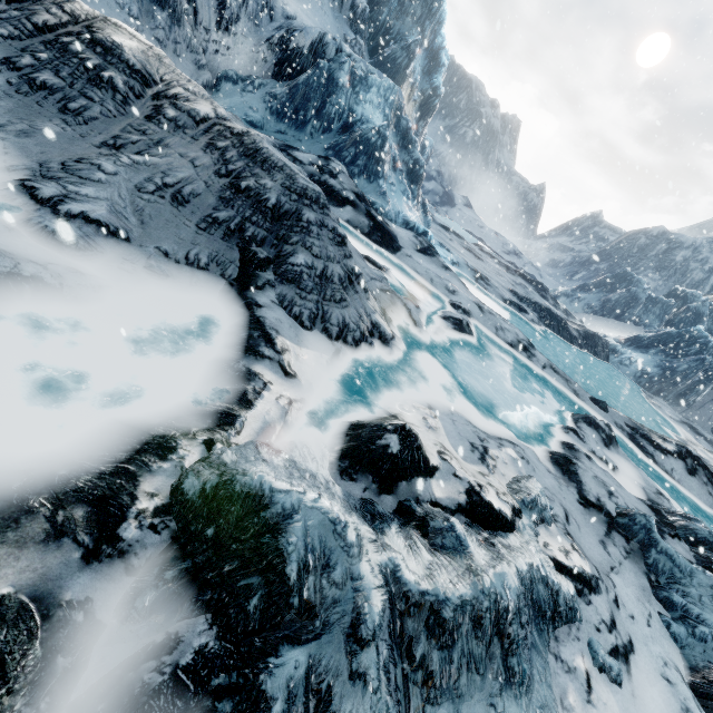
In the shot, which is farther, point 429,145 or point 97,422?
point 429,145

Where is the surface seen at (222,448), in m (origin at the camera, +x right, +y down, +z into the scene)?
(-1.08, 0.74, 2.88)

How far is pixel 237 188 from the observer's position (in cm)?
575

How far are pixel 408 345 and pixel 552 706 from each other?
5737 mm

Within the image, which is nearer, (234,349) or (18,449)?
(18,449)

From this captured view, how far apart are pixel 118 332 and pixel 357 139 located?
1676 cm

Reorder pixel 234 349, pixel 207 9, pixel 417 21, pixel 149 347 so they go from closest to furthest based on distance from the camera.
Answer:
1. pixel 149 347
2. pixel 234 349
3. pixel 207 9
4. pixel 417 21

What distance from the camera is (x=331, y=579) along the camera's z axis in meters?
2.39

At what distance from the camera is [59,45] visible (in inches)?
234

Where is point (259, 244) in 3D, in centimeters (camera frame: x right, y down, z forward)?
(-153, -176, 559)

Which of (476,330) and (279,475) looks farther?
(476,330)

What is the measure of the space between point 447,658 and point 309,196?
21.1 feet

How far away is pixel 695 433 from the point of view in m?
22.6

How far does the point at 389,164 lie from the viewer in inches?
735

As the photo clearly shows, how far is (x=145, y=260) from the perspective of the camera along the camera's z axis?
446 centimetres

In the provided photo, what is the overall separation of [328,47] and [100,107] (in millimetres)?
16068

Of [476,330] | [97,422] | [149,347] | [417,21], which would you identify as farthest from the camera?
[417,21]

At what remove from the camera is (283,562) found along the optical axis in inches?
90.4

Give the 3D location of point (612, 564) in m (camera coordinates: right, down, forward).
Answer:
(3.67, 2.98, 5.11)

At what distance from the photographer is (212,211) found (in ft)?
18.0

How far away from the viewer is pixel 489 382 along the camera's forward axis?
9305mm

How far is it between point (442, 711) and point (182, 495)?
2290mm

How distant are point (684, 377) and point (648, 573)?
31190mm
